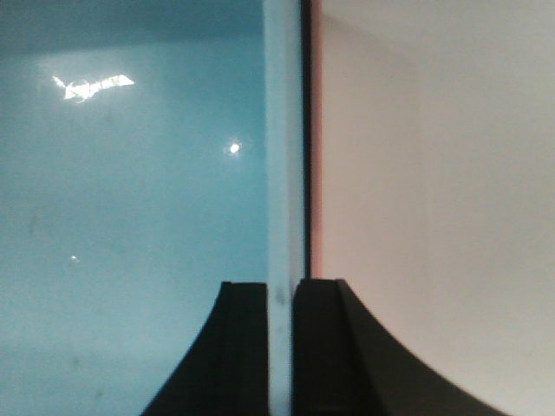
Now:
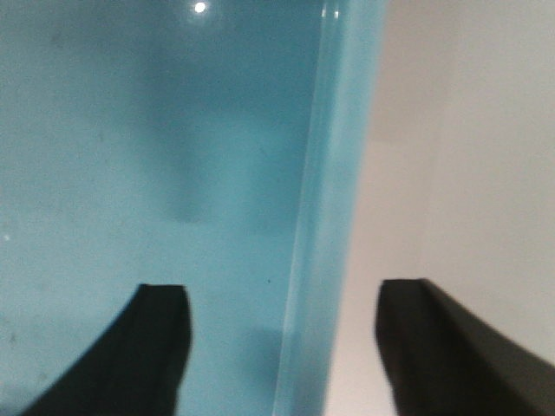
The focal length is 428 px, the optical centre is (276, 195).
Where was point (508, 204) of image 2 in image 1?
[475, 202]
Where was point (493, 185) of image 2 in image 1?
[462, 190]
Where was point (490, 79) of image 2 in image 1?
[446, 117]
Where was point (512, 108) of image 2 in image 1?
[465, 135]
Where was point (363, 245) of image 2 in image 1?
[374, 244]
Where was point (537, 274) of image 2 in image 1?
[506, 251]
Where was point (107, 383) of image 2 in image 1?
on the gripper
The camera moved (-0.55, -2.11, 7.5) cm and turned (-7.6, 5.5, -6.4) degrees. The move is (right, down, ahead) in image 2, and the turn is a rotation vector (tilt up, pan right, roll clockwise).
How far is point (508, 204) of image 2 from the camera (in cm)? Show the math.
Match in image 1: (475, 202)
Lens distortion: small
With the camera's turn undone = (475, 202) rotated by (7.6, -5.5, 6.4) degrees = (429, 165)
Parallax in x = 429 − 508 = -79 px
Pixels from centre = 429 − 276 = 153 px
Depth = (focal length × move right − pixels from centre × move ahead) ÷ parallax = (428 × (-0.55) − 153 × 7.5) ÷ (-79) = (-235.4 − 1147.5) ÷ (-79) = -1382.9 ÷ (-79) = 17.5 cm
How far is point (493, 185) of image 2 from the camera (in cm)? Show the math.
Match in image 1: (462, 190)
Lens distortion: small
With the camera's turn undone = (462, 190) rotated by (7.6, -5.5, 6.4) degrees = (419, 152)
Parallax in x = 419 − 493 = -74 px
Pixels from centre = 419 − 276 = 143 px
Depth = (focal length × move right − pixels from centre × move ahead) ÷ parallax = (428 × (-0.55) − 143 × 7.5) ÷ (-74) = (-235.4 − 1072.5) ÷ (-74) = -1307.9 ÷ (-74) = 17.7 cm
